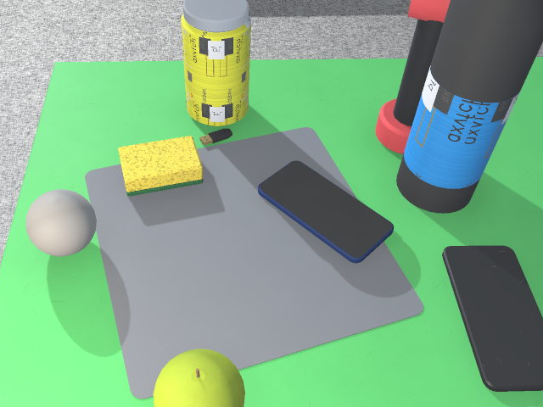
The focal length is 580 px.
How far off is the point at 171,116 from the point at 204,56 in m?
0.117

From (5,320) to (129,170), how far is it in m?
0.199

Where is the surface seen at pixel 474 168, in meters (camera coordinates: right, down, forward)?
(0.211, -0.037, 0.609)

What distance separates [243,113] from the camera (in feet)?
2.417

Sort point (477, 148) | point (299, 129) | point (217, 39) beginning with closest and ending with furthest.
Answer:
point (477, 148), point (217, 39), point (299, 129)

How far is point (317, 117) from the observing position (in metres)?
0.760

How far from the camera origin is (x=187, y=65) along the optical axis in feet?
2.246

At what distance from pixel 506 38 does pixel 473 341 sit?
27.0 cm

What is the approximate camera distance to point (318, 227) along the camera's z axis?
620 millimetres

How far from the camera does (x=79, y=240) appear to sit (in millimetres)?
556

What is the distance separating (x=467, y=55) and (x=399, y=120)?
7.57 inches

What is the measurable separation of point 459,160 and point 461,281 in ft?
0.403

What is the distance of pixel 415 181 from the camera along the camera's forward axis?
0.643m

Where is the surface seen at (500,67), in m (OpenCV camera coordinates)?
(0.200, -0.119, 0.514)

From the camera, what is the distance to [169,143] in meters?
0.668

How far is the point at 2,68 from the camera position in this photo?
77.77 inches

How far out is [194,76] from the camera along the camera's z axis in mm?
683

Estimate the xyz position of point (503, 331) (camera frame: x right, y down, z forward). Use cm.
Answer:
(21.7, 12.0, 54.8)

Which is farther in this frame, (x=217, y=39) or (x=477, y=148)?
(x=217, y=39)

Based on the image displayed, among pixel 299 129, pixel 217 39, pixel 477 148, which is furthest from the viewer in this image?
pixel 299 129

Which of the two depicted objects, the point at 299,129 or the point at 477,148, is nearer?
the point at 477,148

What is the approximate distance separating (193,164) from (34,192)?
0.181 meters
